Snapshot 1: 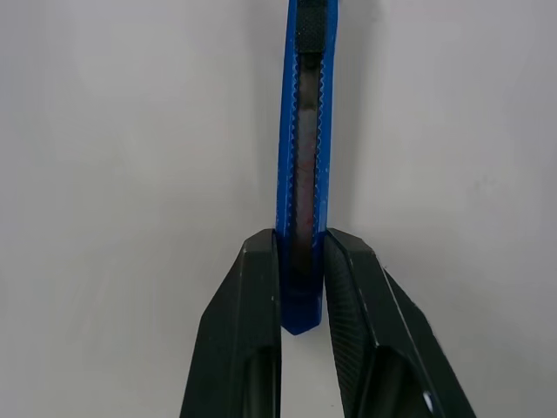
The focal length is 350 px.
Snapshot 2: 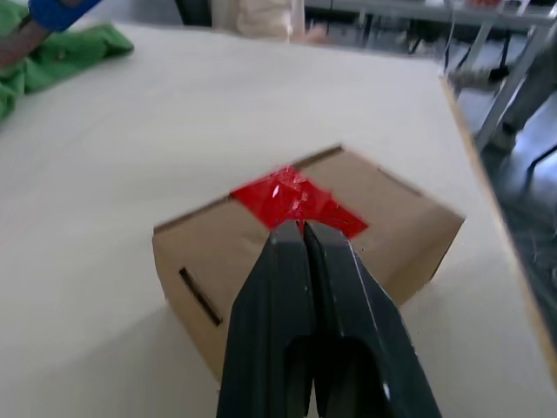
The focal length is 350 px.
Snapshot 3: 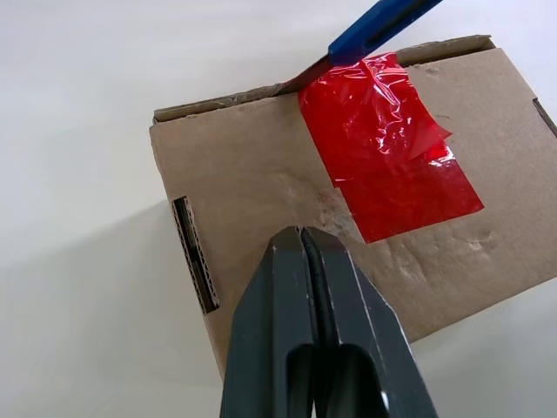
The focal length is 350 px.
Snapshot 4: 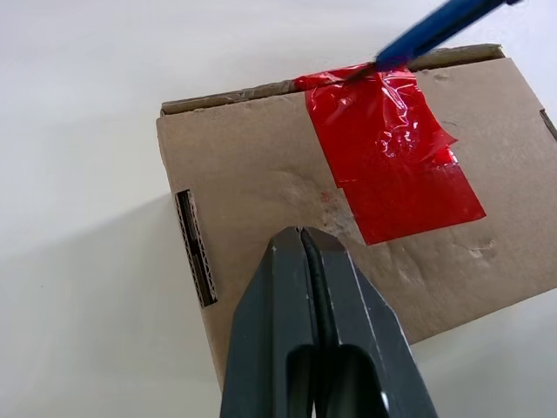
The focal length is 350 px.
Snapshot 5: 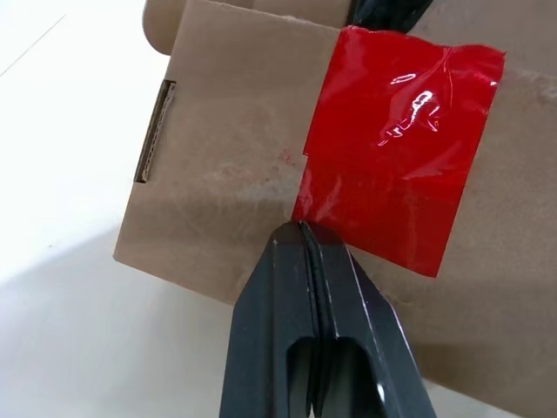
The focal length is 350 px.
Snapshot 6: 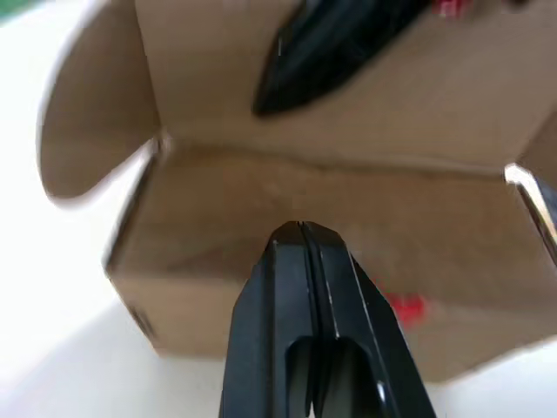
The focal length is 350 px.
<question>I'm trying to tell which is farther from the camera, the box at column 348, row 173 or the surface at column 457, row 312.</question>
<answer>The box at column 348, row 173.</answer>
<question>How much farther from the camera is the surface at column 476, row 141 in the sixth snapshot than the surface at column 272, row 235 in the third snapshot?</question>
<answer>3.3 cm.</answer>
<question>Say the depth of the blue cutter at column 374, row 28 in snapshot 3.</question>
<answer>~9.9 cm.</answer>
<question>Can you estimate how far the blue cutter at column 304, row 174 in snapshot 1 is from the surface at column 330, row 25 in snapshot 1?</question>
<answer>~4.1 cm.</answer>
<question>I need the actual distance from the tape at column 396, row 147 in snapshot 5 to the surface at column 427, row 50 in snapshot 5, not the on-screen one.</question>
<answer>~2.7 cm.</answer>
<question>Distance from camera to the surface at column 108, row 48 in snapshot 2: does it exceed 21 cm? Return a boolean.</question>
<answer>True</answer>
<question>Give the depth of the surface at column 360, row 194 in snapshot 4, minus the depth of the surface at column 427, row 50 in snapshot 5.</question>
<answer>2.4 cm.</answer>
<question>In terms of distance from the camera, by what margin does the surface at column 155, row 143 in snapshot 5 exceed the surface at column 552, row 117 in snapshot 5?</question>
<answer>~2.2 cm.</answer>
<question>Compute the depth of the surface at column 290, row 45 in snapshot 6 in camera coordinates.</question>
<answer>~11.3 cm.</answer>
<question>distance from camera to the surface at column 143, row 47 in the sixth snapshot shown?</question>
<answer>~11.7 cm.</answer>
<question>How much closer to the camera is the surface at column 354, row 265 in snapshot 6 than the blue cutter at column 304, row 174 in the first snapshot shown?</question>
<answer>2.3 cm.</answer>
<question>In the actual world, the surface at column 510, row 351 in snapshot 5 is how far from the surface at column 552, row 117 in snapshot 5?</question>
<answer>~6.1 cm.</answer>
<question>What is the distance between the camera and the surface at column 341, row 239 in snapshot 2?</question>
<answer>~7.8 cm.</answer>
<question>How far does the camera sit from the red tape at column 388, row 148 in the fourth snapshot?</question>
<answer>~12.0 cm.</answer>
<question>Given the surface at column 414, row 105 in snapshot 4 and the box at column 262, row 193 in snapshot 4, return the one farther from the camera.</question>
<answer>The surface at column 414, row 105 in snapshot 4.</answer>
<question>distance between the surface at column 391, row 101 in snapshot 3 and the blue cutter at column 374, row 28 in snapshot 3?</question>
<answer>~2.9 cm.</answer>
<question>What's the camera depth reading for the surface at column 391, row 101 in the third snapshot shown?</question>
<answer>~12.0 cm.</answer>
